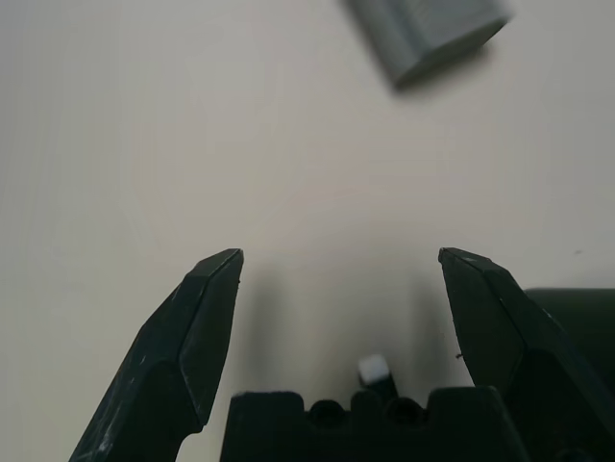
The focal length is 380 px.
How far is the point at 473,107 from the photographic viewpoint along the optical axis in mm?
195

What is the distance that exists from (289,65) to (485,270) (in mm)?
133

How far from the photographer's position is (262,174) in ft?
0.568

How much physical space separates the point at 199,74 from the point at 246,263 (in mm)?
89

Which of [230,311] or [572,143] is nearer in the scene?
[230,311]

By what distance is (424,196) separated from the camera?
18.5cm

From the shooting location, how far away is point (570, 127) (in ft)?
0.665

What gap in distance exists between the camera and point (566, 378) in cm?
6.9

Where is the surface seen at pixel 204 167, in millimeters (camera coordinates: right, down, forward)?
(-44, -27, 169)

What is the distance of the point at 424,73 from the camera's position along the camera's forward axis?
18.7 centimetres

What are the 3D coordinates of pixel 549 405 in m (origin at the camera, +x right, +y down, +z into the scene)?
(0.048, 0.034, 0.072)

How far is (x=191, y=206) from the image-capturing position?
0.545ft

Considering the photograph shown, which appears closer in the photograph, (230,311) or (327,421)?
(327,421)

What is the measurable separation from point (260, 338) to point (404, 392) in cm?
7.1

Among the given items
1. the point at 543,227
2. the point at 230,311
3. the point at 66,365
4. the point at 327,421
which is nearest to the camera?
the point at 327,421

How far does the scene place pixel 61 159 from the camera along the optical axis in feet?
0.523

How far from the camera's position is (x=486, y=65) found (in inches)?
7.82

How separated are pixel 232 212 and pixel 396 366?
0.336ft

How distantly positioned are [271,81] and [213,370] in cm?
13.4

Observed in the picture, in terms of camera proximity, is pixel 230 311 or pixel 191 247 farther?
pixel 191 247

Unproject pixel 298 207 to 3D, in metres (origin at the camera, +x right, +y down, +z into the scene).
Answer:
(-0.002, -0.010, 0.174)

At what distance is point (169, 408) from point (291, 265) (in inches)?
3.87

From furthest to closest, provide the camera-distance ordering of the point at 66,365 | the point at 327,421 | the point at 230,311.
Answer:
the point at 66,365 > the point at 230,311 > the point at 327,421
